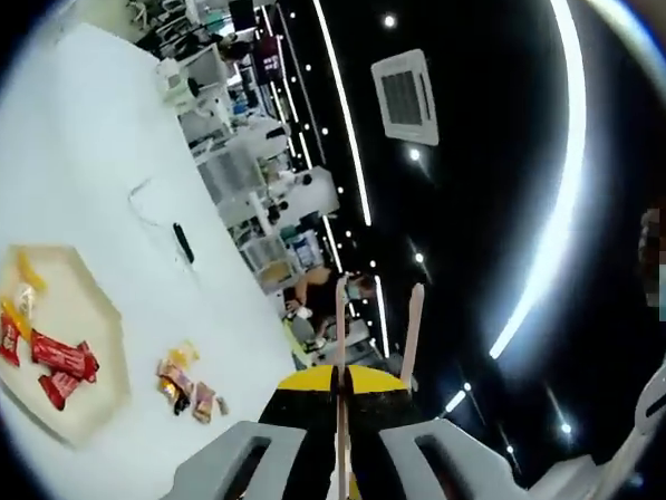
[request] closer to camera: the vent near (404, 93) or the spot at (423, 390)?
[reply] The vent near (404, 93).
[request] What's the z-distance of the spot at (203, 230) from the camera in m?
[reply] 0.74m.
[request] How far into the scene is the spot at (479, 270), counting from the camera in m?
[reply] 2.45m.
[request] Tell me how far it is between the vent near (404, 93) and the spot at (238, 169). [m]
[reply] 1.72m.
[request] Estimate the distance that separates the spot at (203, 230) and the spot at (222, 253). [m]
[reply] 0.15m.
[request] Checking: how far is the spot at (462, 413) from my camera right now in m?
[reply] 3.37m.
